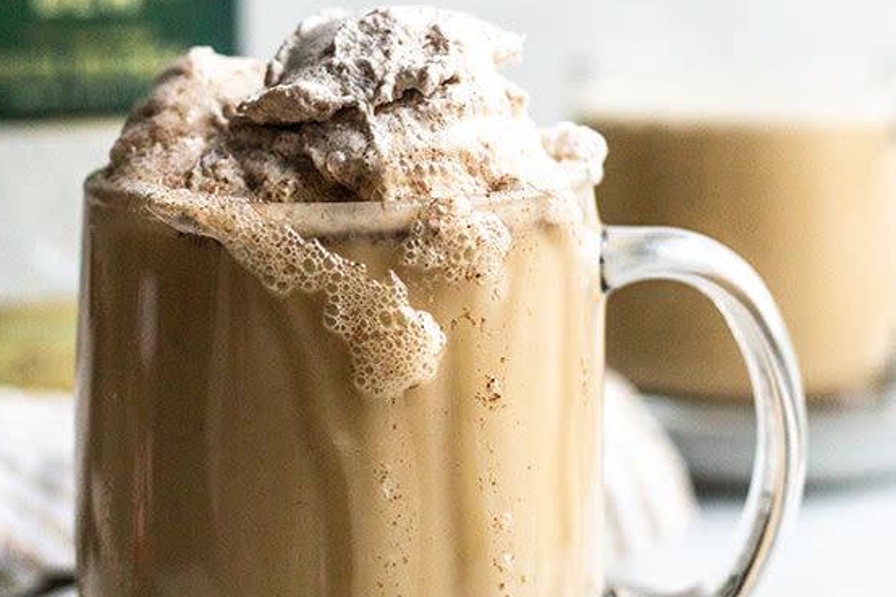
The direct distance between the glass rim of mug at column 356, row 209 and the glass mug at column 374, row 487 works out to 4.7 centimetres.
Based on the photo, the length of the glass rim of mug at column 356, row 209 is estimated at 8.4 centimetres.
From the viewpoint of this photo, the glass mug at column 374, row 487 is 53.6 centimetres away.
